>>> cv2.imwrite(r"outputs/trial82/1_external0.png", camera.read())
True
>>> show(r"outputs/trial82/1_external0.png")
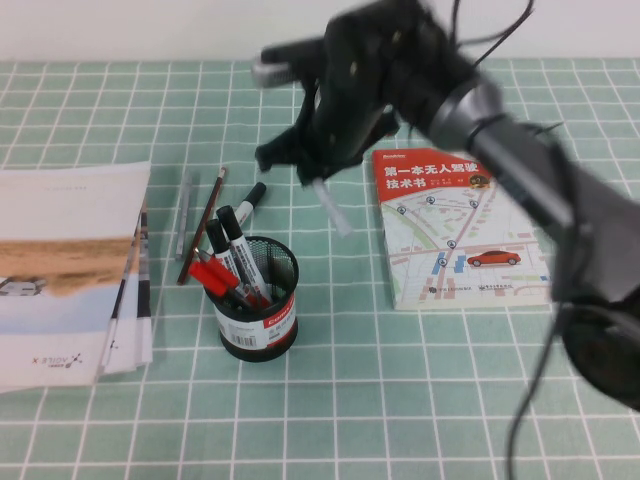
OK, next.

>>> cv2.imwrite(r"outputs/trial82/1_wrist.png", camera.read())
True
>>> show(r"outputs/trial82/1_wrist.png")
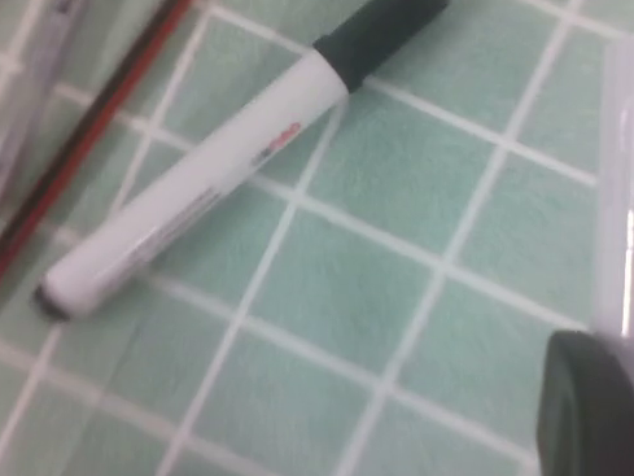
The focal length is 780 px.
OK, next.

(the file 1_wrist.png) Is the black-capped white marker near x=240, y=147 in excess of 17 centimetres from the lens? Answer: yep
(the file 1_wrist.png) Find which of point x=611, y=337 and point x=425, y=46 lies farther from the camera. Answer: point x=425, y=46
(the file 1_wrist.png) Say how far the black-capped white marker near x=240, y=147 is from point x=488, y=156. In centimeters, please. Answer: 7.3
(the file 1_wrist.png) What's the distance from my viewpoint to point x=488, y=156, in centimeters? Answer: 23.3
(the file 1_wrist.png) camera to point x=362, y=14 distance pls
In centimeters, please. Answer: 22.3
